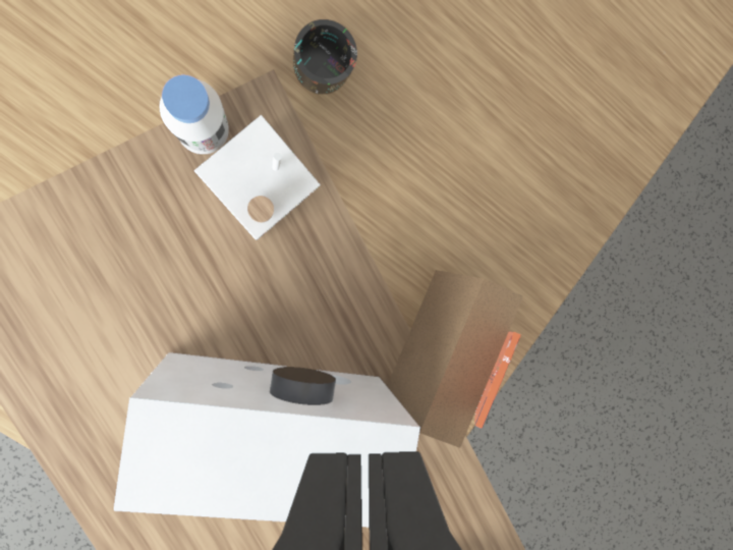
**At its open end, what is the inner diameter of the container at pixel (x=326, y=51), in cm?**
4.3

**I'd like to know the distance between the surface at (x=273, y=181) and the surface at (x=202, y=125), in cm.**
6.6

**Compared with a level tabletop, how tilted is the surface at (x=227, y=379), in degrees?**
89

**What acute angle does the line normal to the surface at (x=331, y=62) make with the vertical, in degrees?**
0

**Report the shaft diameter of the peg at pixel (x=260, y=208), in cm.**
2.0

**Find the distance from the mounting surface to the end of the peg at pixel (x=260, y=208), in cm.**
2.2

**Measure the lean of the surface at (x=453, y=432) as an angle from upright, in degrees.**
90

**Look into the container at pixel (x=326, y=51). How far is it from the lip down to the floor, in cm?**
3.3

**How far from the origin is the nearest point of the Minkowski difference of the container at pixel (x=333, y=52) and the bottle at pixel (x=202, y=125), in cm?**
7.1

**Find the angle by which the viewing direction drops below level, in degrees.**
79

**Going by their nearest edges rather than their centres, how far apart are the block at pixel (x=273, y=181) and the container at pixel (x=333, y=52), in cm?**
5.4

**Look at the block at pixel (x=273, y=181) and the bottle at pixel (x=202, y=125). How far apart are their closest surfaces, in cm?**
1.1

